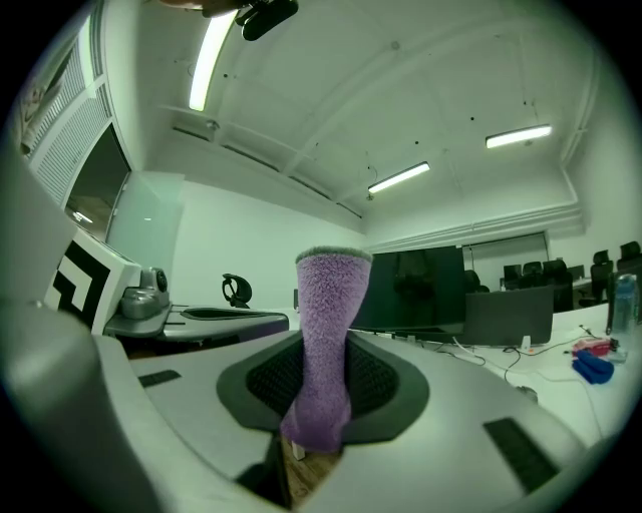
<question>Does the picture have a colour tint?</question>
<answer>Yes, the whole picture has a slight greenish tint.</answer>
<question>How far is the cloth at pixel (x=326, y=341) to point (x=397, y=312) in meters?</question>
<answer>about 0.63 m</answer>
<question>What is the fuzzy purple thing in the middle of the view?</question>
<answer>A fuzzy sock</answer>
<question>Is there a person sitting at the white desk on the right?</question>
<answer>No, nobody is sitting at that desk.</answer>
